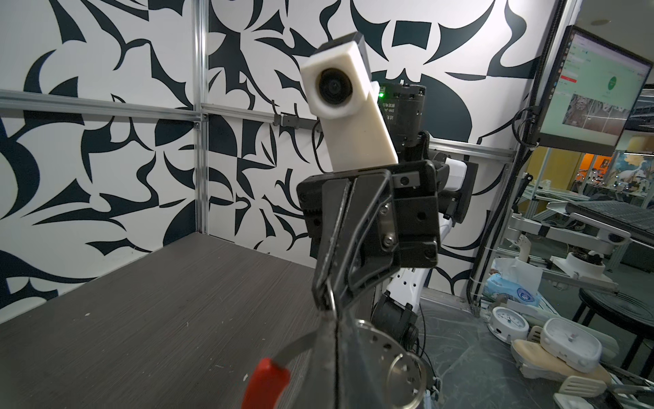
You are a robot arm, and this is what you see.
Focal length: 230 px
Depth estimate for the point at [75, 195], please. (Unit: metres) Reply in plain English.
0.557 m from the camera.
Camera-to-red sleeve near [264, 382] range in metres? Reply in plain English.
0.092 m.
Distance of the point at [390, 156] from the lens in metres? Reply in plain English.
0.165 m.
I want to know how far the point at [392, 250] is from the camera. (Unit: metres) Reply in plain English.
About 0.148 m.
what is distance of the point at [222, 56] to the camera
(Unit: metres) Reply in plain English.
It's 0.785 m away.
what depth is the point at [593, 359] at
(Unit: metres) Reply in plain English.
I'd say 0.468 m.
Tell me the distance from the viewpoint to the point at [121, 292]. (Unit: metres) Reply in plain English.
Roughly 0.570 m from the viewpoint.
